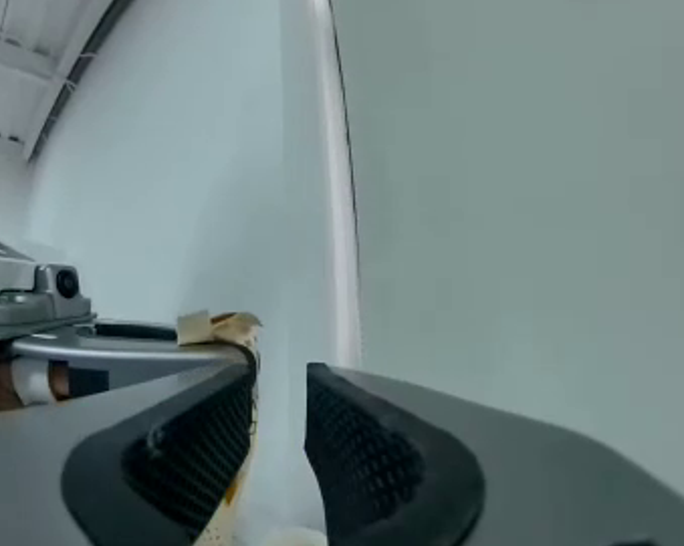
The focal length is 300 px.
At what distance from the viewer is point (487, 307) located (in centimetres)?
42.3

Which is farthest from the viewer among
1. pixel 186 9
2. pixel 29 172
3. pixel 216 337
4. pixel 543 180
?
pixel 29 172

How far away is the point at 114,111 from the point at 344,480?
1271 mm

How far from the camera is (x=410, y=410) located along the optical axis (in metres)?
0.086

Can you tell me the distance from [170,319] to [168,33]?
85.2 centimetres

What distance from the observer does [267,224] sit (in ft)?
1.331

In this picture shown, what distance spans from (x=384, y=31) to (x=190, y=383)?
666mm

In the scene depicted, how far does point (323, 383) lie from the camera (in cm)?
10.5

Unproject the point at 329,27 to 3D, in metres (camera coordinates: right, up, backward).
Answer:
(-0.003, 0.545, -0.551)

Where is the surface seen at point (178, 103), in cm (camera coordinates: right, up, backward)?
(-36.7, 38.5, -56.0)

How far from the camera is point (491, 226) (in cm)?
42.2

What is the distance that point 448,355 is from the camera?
44.5cm

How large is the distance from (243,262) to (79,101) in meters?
1.931

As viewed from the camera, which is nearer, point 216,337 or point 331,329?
point 216,337

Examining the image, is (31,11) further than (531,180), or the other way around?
(31,11)

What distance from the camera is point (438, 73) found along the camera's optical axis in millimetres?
451

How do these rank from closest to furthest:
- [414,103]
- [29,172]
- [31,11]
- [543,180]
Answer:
[543,180] → [414,103] → [31,11] → [29,172]

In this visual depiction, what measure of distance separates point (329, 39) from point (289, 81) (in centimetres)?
24.8

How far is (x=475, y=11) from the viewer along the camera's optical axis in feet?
1.357

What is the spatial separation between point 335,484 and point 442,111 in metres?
0.509

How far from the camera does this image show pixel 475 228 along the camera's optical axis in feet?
1.417

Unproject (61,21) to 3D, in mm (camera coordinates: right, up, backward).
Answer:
(-1732, 1562, -988)

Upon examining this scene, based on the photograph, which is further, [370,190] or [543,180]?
[370,190]
